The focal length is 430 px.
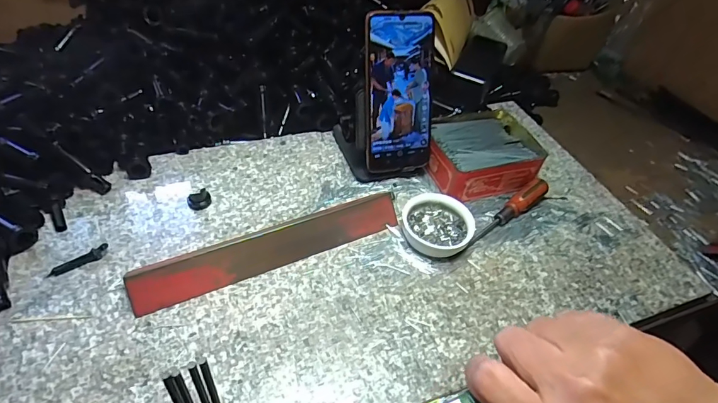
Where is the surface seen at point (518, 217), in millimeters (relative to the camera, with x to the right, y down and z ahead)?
(181, 18, 491)

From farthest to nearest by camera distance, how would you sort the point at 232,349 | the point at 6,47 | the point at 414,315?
the point at 6,47
the point at 414,315
the point at 232,349

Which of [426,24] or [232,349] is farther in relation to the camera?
[426,24]

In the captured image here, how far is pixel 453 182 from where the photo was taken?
1.571ft

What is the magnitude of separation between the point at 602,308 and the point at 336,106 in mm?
379

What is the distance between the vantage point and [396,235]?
454 mm

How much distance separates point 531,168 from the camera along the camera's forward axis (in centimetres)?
50.2

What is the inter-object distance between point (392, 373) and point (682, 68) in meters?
0.825

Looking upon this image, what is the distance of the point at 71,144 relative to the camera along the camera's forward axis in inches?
17.26

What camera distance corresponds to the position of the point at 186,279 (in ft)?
1.243

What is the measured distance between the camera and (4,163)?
422mm

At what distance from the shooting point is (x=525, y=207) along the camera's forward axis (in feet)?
1.599

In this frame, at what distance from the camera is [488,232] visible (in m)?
0.471

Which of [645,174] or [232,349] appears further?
[645,174]

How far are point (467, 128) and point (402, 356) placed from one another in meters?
0.303

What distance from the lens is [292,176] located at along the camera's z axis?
1.652 feet

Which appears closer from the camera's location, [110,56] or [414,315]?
[414,315]

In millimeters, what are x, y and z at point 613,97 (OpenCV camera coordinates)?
(447, -183, 764)

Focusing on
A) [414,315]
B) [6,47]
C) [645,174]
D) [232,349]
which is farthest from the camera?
[645,174]

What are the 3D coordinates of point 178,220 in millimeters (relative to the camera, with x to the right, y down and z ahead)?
(-186, 20, 441)

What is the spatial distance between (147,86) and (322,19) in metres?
0.240

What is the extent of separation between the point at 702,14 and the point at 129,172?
93.8 centimetres

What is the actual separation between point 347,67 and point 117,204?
0.341 metres
